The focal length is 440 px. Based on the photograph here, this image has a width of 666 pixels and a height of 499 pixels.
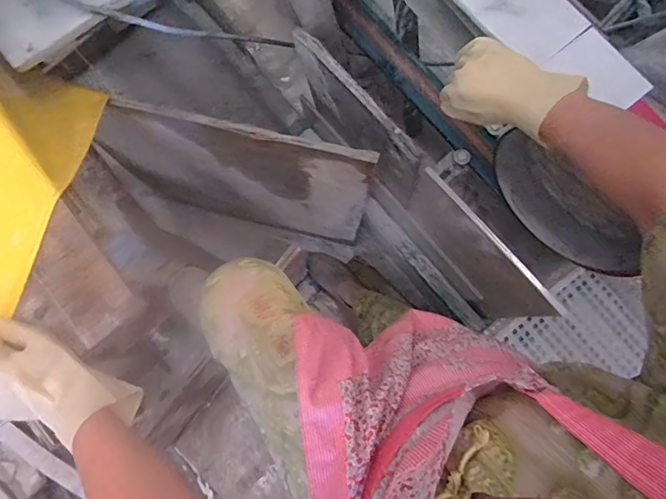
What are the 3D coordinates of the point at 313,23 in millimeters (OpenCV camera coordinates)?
(-32, -373, 731)

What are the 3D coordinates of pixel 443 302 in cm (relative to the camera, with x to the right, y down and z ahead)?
(26.8, 12.8, 107.3)

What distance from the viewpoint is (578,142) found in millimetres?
417

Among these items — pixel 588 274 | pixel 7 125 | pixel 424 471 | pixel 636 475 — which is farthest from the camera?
pixel 588 274

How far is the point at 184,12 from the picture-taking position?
1186 mm

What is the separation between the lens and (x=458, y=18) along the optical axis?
0.553 m

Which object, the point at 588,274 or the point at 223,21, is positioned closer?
the point at 588,274

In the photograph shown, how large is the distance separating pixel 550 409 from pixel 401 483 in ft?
0.393

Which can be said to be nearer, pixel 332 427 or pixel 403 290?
pixel 332 427

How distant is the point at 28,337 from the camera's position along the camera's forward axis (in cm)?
42.1

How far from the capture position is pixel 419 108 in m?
0.837

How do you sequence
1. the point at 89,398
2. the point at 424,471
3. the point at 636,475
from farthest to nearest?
1. the point at 89,398
2. the point at 424,471
3. the point at 636,475

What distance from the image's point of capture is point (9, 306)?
45.8 cm

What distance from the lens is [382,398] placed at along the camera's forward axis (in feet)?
1.531

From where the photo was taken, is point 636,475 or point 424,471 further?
point 424,471

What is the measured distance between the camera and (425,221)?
3.067 ft

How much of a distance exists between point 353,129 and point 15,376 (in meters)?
0.683

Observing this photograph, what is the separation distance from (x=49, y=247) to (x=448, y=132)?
668mm

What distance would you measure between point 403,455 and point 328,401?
85mm

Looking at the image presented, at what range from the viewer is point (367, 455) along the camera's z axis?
1.403ft

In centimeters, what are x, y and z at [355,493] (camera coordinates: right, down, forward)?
(2.2, 23.3, 42.3)

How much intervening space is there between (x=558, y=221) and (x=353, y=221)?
45.4 cm

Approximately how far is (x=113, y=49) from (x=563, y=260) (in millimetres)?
1357
